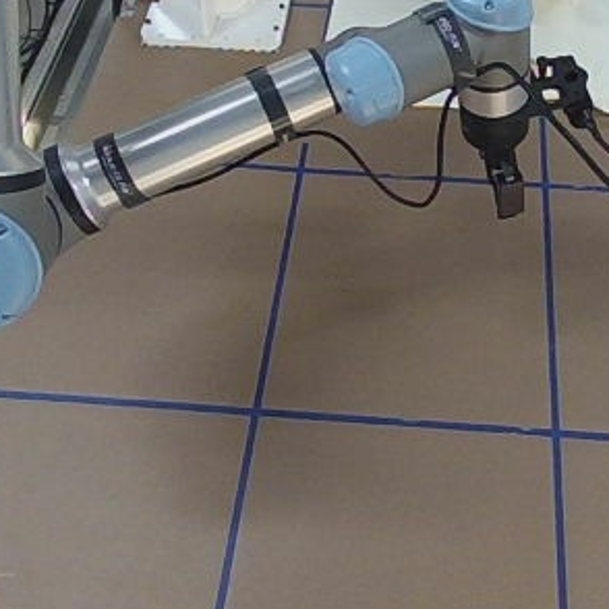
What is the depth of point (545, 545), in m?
0.929
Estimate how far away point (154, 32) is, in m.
1.418
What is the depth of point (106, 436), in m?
1.004
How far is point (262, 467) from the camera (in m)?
0.982
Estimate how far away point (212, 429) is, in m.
1.008
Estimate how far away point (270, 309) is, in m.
1.110
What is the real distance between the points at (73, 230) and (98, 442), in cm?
40.0
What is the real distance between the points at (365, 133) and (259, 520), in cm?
63.0
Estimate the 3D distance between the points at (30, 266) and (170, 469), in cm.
49.1
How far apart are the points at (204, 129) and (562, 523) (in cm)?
64.0
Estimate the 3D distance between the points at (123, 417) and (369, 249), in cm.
41.3
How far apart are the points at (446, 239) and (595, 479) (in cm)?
40.0
